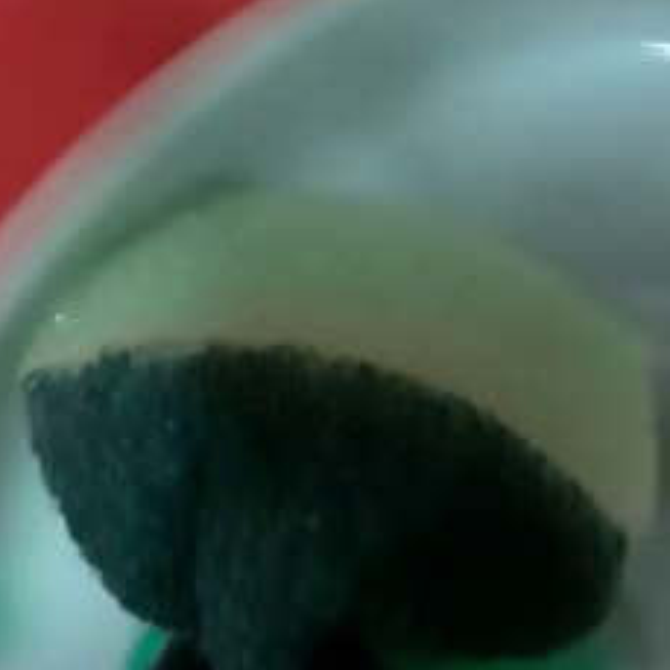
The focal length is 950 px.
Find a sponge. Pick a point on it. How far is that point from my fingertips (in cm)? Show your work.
Where the fingertips would meet: at (257, 649), depth ~ 9.5 cm
Sponge: at (340, 422), depth ~ 8.9 cm
Forward = object depth - fingertip depth = 8.9 - 9.5 = -0.6 cm
Right of the fingertips ~ 0.8 cm
Down from the fingertips ~ -2.4 cm
Straight-line distance = sqrt(forward**2 + right**2 + down**2) = sqrt((-0.6)**2 + 0.8**2 + (-2.4)**2) = 2.6 cm
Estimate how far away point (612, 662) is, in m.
0.115
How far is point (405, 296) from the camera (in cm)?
9.7
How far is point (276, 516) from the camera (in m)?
0.086
